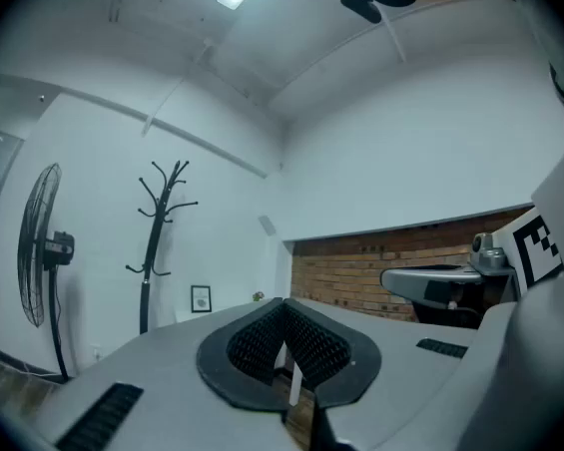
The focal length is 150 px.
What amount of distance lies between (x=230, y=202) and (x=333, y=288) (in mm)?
1165

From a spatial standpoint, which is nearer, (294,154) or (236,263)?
(236,263)

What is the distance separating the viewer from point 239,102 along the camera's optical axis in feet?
4.78

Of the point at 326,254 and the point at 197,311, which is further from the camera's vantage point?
the point at 326,254

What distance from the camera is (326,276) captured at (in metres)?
1.20

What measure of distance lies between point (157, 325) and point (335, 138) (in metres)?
2.13

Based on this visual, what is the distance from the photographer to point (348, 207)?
1.06 meters

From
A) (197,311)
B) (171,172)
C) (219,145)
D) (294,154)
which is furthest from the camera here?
(294,154)

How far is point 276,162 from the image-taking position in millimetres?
1735

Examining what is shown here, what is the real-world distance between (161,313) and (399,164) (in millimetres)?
1940

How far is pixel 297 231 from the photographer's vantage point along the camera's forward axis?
1356 millimetres

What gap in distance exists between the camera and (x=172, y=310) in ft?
2.79

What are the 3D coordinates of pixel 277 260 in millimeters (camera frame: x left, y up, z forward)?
(47, -338, 1414)

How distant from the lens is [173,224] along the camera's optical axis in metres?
0.97

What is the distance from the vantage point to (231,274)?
122.9cm

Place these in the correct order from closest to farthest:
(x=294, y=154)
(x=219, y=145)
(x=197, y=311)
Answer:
(x=197, y=311)
(x=219, y=145)
(x=294, y=154)

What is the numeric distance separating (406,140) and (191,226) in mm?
1727

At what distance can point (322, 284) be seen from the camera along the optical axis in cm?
121.0

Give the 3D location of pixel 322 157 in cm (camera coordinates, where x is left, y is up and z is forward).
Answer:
(-39.2, 65.3, 134.7)

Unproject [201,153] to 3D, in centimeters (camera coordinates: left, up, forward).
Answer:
(72.4, 65.2, 118.3)

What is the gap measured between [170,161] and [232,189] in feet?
1.94

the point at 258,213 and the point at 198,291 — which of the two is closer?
the point at 198,291

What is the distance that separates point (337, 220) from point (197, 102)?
1699 millimetres
